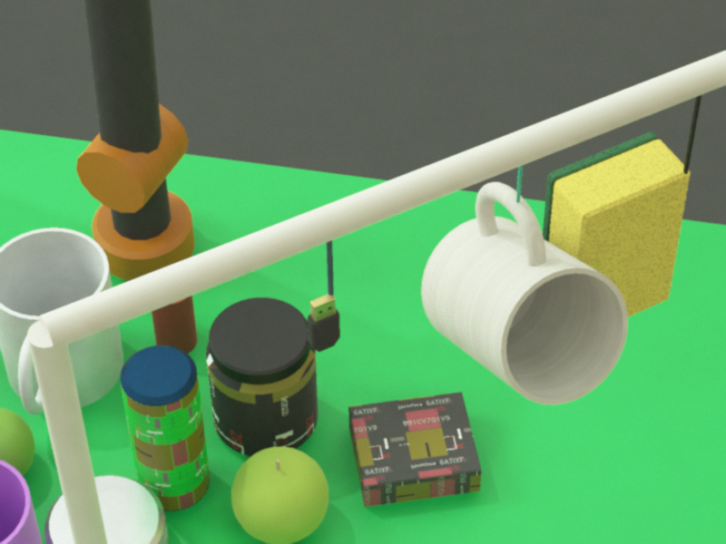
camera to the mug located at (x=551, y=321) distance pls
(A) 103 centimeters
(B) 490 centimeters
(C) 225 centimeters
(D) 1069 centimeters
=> (A) 103 centimeters
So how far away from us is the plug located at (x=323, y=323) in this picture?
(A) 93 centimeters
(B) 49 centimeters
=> (A) 93 centimeters
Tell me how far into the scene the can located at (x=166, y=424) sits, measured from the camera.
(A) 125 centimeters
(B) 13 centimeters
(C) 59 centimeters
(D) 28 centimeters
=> (A) 125 centimeters
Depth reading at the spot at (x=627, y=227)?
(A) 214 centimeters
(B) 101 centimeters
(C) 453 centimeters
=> (B) 101 centimeters
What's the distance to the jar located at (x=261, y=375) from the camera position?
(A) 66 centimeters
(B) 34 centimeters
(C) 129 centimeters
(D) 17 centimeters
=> (C) 129 centimeters
